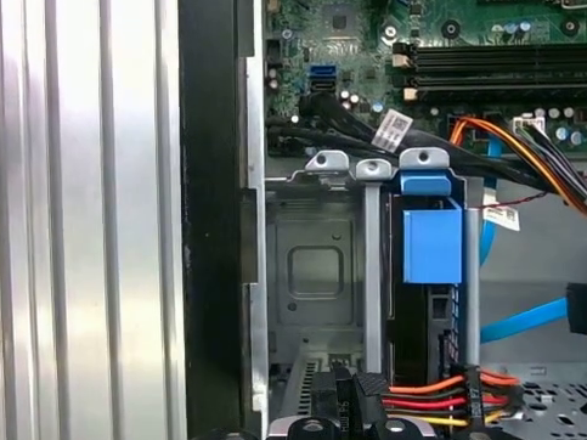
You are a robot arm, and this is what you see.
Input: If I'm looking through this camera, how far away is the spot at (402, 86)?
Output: roughly 289 millimetres
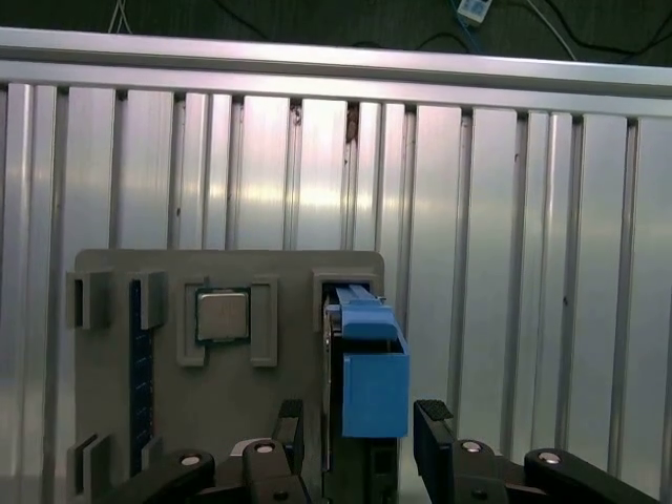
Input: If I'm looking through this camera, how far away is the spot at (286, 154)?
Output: roughly 289 millimetres
